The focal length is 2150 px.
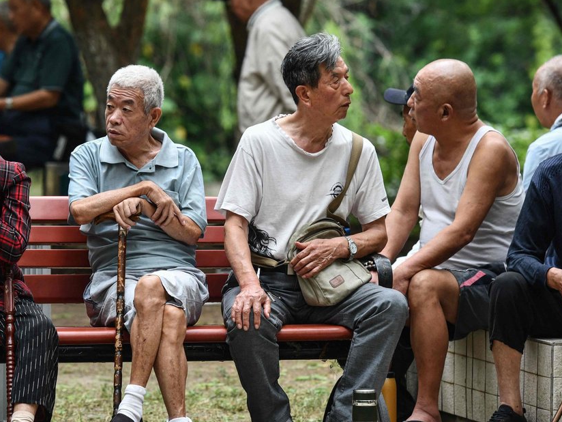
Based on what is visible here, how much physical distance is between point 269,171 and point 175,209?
0.47 m

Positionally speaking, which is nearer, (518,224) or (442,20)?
(518,224)

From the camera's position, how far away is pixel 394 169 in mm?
20355

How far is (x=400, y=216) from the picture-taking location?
10499mm

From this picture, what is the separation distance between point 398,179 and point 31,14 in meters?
5.16

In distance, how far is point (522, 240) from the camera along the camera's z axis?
9.40 metres

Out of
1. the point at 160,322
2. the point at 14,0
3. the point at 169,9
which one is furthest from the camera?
the point at 169,9

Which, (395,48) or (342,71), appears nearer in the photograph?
(342,71)

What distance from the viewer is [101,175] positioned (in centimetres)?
930

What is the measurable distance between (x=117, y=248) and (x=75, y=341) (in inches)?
27.2

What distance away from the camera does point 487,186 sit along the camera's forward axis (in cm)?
983

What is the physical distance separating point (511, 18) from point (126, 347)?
144ft

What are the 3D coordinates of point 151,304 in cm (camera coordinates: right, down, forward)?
(-51, 37, 848)

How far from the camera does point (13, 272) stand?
8.80 meters

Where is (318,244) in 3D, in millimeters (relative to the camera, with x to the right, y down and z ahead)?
(155, 141, 8963)

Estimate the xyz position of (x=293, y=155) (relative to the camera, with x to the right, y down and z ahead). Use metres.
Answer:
(0.05, -0.24, 9.27)

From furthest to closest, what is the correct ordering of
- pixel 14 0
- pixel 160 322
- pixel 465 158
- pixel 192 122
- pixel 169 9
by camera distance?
pixel 192 122, pixel 169 9, pixel 14 0, pixel 465 158, pixel 160 322

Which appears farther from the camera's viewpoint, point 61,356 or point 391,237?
point 391,237

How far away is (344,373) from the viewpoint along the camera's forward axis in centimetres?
869

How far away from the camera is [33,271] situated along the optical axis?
995 cm

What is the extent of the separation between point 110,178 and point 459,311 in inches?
66.8

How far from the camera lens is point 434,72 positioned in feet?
32.9

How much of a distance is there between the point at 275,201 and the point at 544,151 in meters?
2.64
